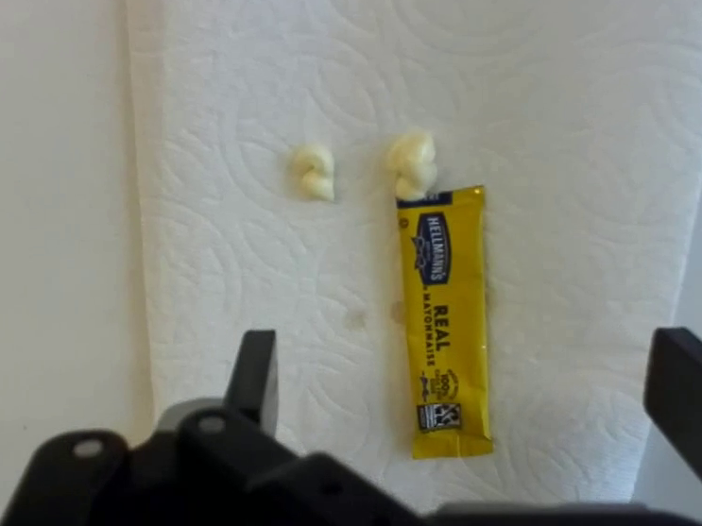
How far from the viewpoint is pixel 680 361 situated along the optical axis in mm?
145

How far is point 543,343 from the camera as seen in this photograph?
0.793ft

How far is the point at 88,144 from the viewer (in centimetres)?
23.2

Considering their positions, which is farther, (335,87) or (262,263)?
(262,263)

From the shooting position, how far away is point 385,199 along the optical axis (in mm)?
231

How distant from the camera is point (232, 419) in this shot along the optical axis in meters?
0.12

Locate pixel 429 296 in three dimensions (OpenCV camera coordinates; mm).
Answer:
(27, 11, 238)

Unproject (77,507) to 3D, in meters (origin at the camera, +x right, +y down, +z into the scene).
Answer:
(-0.037, 0.033, 0.093)

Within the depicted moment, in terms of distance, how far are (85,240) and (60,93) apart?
5.1 centimetres

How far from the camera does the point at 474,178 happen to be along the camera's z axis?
0.23 metres

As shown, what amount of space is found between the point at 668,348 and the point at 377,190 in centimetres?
10.8

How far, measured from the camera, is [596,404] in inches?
9.75

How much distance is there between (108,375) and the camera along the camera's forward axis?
0.26m

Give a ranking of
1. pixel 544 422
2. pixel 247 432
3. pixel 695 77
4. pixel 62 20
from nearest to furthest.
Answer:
pixel 247 432
pixel 695 77
pixel 62 20
pixel 544 422

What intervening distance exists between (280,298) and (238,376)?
0.11 meters

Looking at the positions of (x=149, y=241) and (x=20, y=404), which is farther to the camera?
(x=20, y=404)

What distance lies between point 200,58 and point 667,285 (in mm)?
164

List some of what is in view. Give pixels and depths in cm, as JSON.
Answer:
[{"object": "folded white paper towel", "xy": [256, 63], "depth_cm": 21.8}, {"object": "yellow snack", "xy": [447, 327], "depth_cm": 24.2}]
